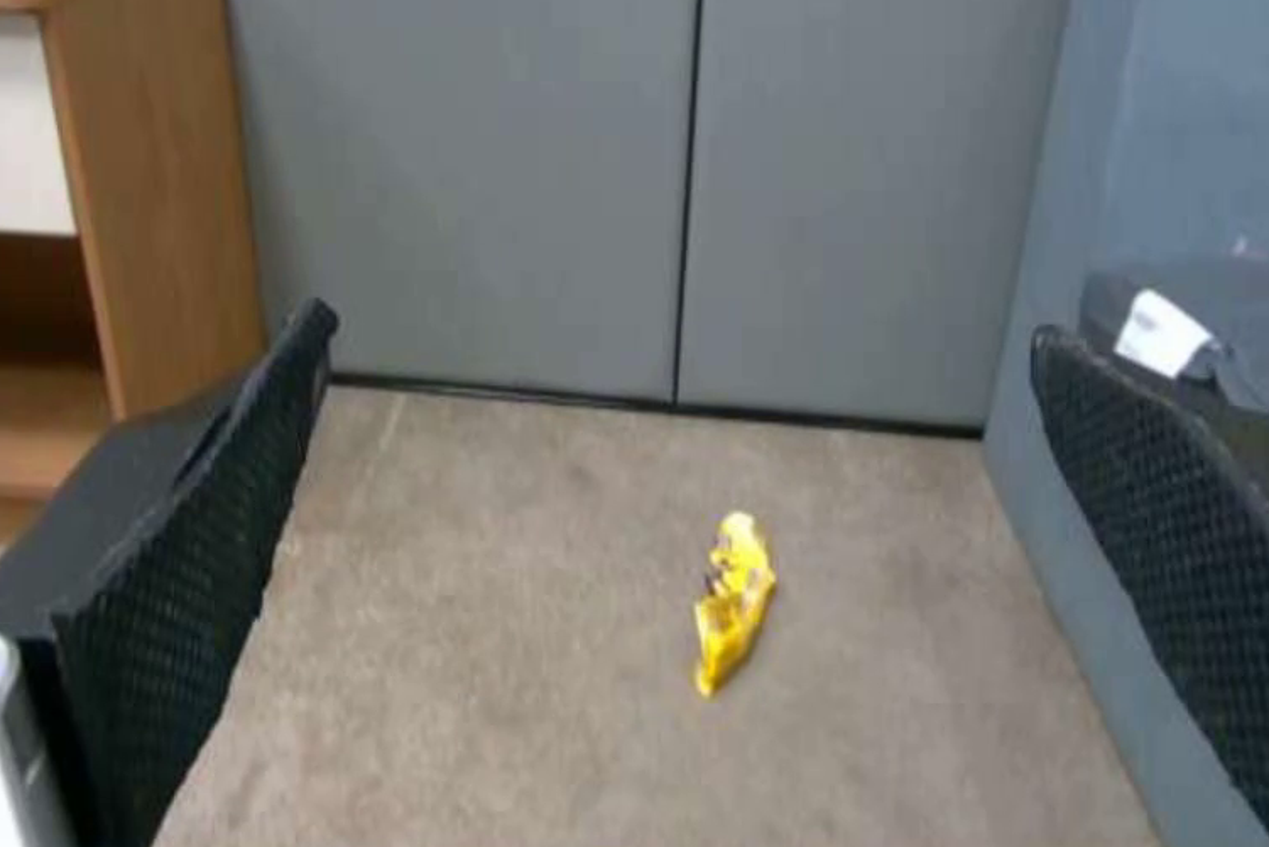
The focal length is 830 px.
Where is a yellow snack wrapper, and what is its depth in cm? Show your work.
Position in the image: (730, 612)
Edges: (707, 696), (755, 523)
Apparent span = √((755 − 707)² + (696 − 523)²) = 180 px
Actual span ≈ 17.5 cm
Depth = focal length × actual span / apparent span = 830 × 17.5 / 180 = 80.7 cm
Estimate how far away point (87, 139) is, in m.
0.71
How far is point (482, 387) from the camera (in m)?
1.12
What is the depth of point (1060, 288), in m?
0.88
